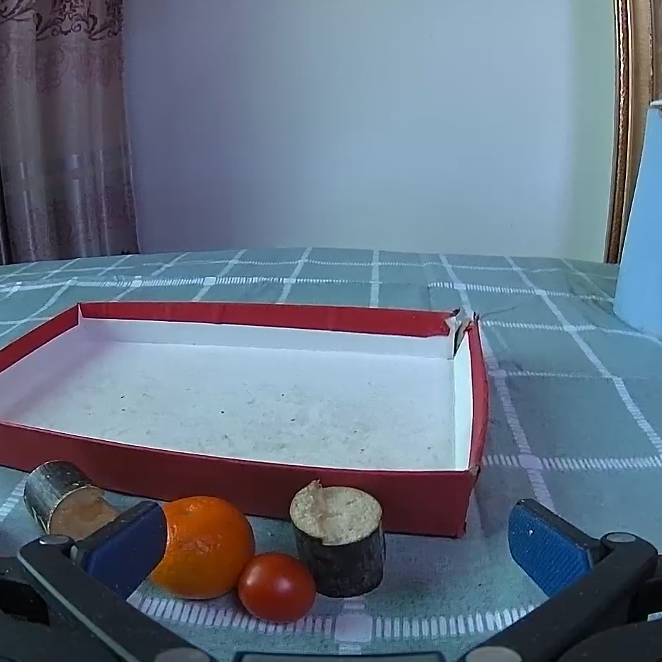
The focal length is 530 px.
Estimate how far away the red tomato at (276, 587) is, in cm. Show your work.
Actual size ~ 2.8 cm
Edges: (240, 574), (313, 601)
Apparent size = sqrt((313 - 240)**2 + (601 - 574)**2) = 78 px
Distance from the camera = focal length * actual size / apparent size = 530 * 2.8 / 78 = 19.0 cm
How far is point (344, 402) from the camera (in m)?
0.333
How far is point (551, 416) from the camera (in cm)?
31.5
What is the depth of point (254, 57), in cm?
110.8
